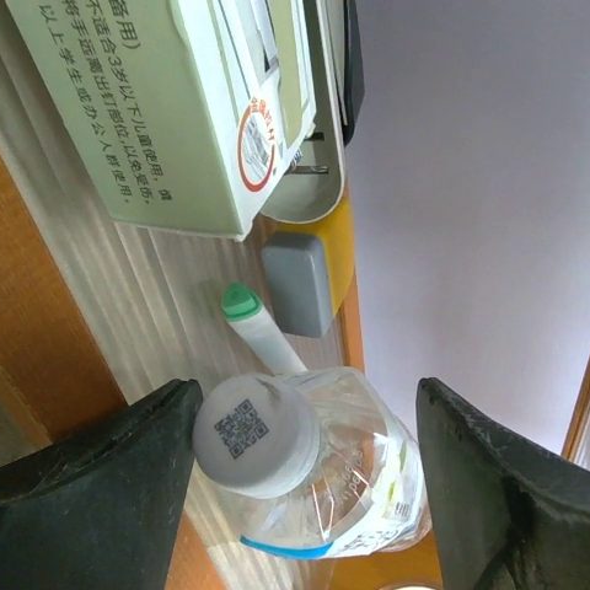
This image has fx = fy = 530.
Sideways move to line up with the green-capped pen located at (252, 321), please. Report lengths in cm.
1.9 centimeters left

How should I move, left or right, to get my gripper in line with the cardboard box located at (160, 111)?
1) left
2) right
1

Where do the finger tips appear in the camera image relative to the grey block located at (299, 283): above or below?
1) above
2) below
2

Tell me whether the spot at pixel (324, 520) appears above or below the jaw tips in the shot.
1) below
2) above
1

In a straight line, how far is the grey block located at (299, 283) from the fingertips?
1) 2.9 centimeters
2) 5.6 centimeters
2

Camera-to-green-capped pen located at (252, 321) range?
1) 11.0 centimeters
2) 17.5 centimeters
2

